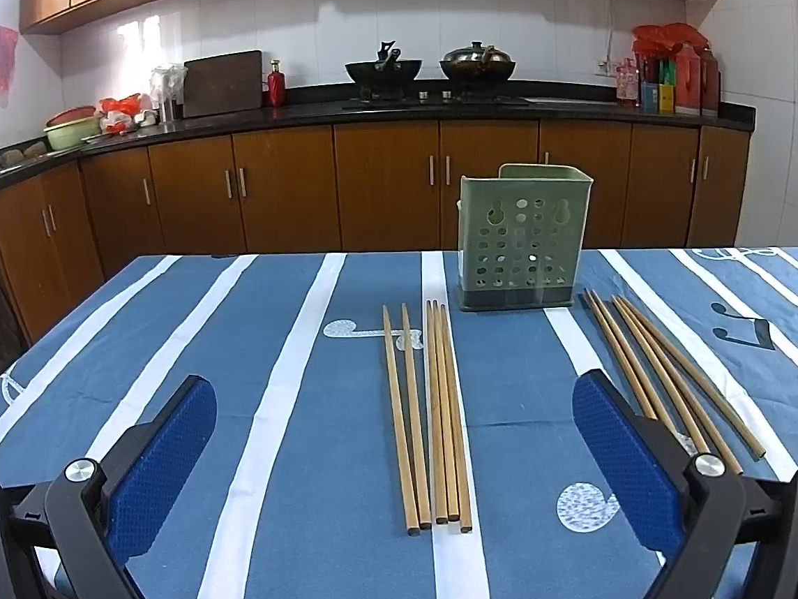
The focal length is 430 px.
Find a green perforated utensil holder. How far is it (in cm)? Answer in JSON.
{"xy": [522, 220], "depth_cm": 41.3}
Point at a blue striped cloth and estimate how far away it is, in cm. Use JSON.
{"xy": [282, 563], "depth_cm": 19.0}
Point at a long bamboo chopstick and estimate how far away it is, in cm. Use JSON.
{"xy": [390, 355], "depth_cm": 37.9}
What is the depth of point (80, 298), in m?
1.490
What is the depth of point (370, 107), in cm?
155.4
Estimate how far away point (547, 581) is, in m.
0.173
